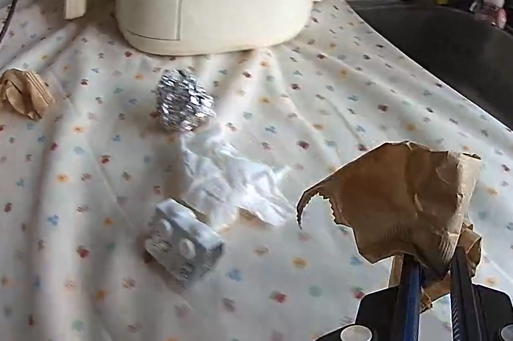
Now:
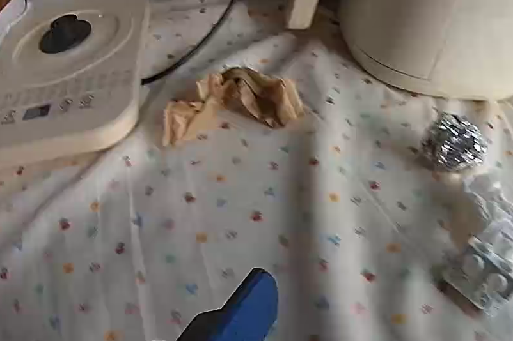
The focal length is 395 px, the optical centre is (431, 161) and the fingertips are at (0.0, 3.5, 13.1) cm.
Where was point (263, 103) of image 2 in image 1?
[26, 99]
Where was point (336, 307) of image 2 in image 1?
[46, 285]
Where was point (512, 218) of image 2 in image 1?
[224, 172]
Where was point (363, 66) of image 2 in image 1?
[127, 40]
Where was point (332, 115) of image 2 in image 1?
[81, 97]
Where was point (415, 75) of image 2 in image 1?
[165, 38]
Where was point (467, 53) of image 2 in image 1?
[216, 4]
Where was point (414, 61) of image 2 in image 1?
[160, 24]
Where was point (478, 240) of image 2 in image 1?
[173, 202]
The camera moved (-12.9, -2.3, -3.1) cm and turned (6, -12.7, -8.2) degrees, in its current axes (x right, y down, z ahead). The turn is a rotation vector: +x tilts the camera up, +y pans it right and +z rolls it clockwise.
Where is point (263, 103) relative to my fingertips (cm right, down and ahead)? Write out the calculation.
In image 1: (26, 99)
Lens distortion: too large to triangulate
Depth ≈ 27.4 cm
Right of the camera ≈ -12.6 cm
Down from the camera ≈ -4.3 cm
Offset = (right, down, depth) − fingertips = (-12.6, -4.3, 27.4) − (0.0, 3.5, 13.1) = (-12.6, -7.8, 14.3) cm
Is that point where the fingertips would close? no
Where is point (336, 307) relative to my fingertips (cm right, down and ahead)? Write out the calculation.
In image 1: (46, 285)
Lens distortion: too large to triangulate
Depth ≈ 19.0 cm
Right of the camera ≈ -4.9 cm
Down from the camera ≈ 7.6 cm
Offset = (right, down, depth) − fingertips = (-4.9, 7.6, 19.0) − (0.0, 3.5, 13.1) = (-4.9, 4.1, 5.9) cm
Is that point where the fingertips would close? no
